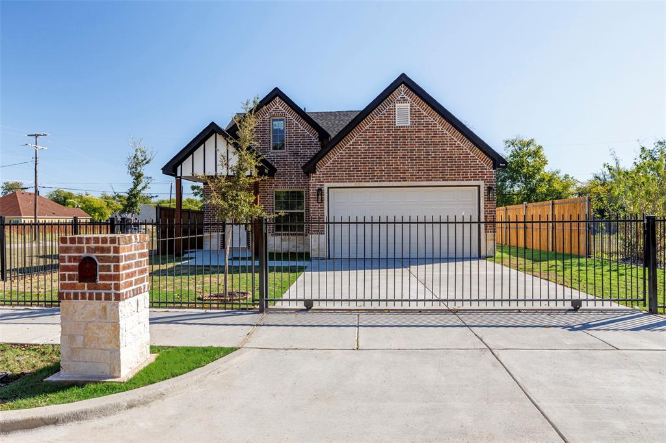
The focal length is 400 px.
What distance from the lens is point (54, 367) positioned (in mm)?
4594

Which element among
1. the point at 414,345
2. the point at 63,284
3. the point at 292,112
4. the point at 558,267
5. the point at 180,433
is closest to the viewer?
the point at 180,433

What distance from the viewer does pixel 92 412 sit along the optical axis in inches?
142

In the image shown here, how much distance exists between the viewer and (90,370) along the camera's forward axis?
4.27 m

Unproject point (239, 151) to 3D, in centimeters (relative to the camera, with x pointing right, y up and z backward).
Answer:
(-195, 148, -830)

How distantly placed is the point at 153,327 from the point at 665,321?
318 inches

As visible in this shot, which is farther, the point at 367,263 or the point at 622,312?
the point at 367,263

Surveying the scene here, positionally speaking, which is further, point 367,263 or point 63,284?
point 367,263

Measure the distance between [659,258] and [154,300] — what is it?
1582 cm

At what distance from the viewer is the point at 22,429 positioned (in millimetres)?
3434

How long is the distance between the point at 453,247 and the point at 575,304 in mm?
7897

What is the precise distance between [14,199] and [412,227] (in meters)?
51.1

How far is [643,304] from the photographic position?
718 centimetres

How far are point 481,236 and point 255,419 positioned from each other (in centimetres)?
1270

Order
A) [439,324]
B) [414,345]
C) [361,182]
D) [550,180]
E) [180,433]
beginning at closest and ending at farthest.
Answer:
[180,433], [414,345], [439,324], [361,182], [550,180]

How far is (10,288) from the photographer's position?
896 centimetres

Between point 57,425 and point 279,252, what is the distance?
13196 mm

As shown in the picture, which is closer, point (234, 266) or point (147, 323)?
point (147, 323)

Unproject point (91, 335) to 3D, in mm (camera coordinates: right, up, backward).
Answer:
(-2599, -1228, -4262)

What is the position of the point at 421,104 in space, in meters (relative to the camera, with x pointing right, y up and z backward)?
(3.23, 4.28, -14.52)

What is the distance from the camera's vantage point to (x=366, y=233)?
1481 cm

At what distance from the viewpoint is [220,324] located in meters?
6.28

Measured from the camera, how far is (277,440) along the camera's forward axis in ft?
10.5
